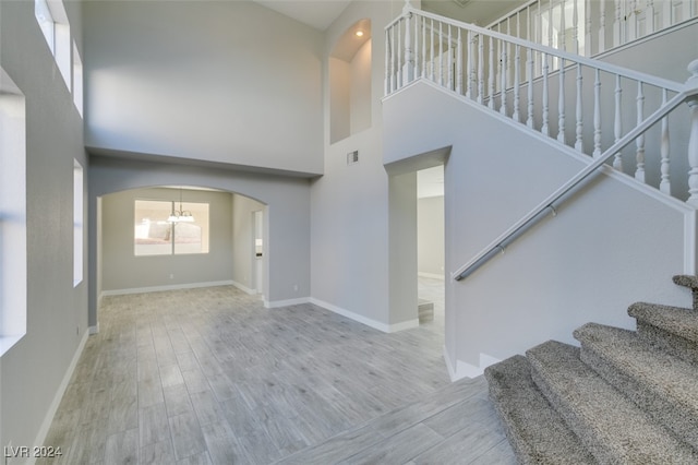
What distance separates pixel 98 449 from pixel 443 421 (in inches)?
95.0

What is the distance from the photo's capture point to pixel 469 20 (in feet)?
18.8

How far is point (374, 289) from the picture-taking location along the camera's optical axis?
483 centimetres

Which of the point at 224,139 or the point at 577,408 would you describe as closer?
the point at 577,408

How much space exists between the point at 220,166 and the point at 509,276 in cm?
494

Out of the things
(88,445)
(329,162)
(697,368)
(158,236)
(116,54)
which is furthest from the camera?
(158,236)

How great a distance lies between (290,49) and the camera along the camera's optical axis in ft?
19.0

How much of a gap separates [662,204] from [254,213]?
7390mm

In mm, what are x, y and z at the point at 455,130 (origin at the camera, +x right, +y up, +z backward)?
(1087, 1042, -3008)

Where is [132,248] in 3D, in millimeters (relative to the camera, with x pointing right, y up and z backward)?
(-5589, -408, -7598)

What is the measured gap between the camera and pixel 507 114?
9.81 ft

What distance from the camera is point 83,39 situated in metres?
4.03

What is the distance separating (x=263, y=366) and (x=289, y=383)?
56cm

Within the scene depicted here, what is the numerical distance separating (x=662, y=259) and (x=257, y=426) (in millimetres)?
3007

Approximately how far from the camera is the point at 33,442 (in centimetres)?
196

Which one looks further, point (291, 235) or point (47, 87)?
point (291, 235)

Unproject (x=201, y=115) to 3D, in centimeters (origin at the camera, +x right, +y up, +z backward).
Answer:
(-245, 194, -487)

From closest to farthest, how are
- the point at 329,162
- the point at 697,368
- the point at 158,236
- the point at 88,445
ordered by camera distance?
the point at 697,368
the point at 88,445
the point at 329,162
the point at 158,236

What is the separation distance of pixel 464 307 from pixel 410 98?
246 cm

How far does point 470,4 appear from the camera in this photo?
208 inches

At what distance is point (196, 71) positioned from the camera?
4.84 meters

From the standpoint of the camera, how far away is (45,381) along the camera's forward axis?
88.4 inches

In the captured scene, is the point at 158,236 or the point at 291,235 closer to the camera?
the point at 291,235
